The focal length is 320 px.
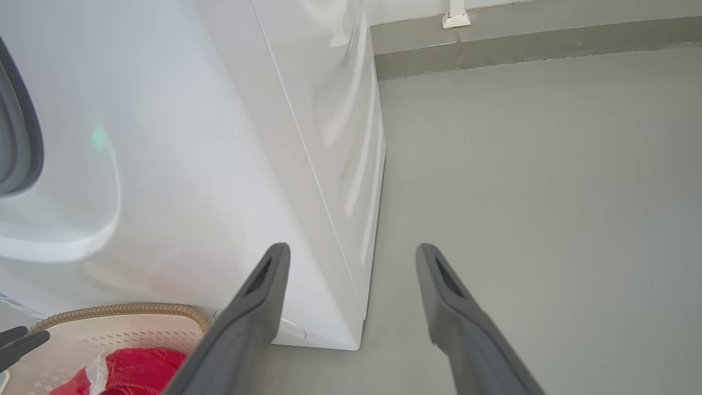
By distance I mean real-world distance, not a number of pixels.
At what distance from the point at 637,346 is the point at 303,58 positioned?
447 mm

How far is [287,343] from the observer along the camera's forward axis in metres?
0.39

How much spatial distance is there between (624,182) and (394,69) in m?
0.57

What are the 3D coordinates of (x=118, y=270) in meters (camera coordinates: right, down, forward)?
(-0.225, 0.071, 0.299)

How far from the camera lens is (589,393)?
1.055ft

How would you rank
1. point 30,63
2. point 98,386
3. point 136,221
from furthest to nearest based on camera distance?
point 98,386 → point 136,221 → point 30,63

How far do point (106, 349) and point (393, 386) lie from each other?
37.6 centimetres

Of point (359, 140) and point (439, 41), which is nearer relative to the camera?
point (359, 140)

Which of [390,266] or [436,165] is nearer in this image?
[390,266]

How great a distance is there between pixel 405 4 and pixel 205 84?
0.93 metres

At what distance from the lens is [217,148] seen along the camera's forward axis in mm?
165

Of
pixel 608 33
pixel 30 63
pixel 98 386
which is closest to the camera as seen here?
pixel 30 63

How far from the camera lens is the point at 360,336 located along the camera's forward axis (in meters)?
0.38

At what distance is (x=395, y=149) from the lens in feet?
2.18

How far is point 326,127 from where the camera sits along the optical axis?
0.880 feet

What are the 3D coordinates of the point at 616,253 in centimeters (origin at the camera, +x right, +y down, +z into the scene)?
(34.8, 7.4, 41.7)

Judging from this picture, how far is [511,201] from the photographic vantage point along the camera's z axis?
20.21 inches

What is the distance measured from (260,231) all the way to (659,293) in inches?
18.23

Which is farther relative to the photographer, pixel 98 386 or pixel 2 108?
pixel 98 386

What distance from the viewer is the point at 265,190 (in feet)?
0.61

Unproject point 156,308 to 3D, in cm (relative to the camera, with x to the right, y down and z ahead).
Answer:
(-21.4, 12.3, 34.2)

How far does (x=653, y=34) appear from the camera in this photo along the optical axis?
702mm

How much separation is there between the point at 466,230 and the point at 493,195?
8.6cm
